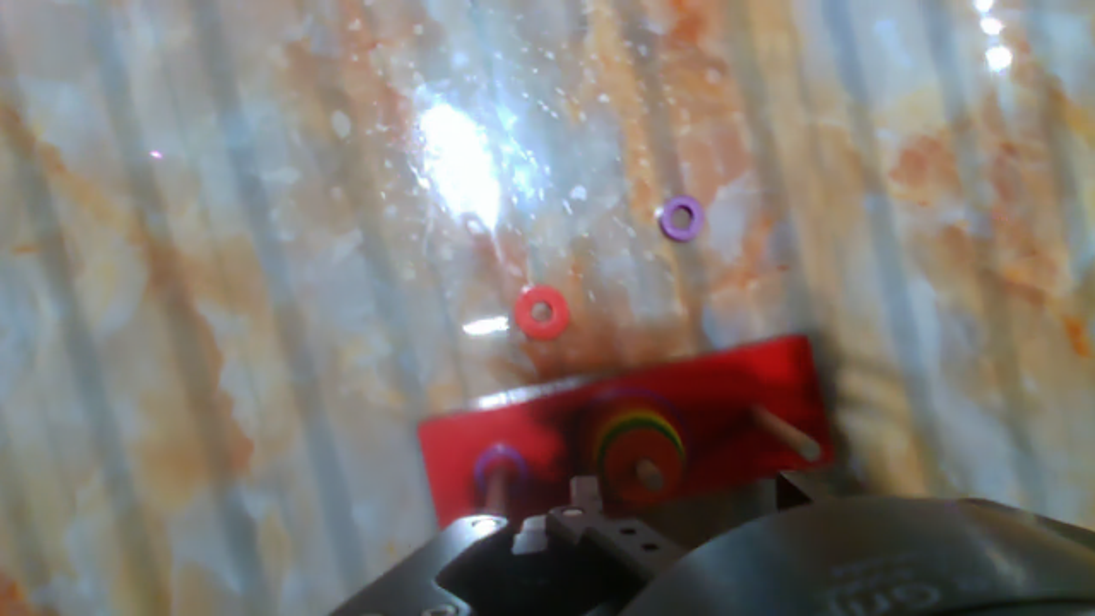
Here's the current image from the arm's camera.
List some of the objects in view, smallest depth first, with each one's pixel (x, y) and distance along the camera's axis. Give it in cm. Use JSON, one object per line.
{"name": "red ring", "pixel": [625, 450], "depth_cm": 30.4}
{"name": "purple ring", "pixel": [686, 202], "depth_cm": 34.4}
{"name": "purple ring", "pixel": [502, 450], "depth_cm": 34.5}
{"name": "red ring", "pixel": [560, 319], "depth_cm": 34.8}
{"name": "red peg board", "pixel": [712, 396], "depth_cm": 35.0}

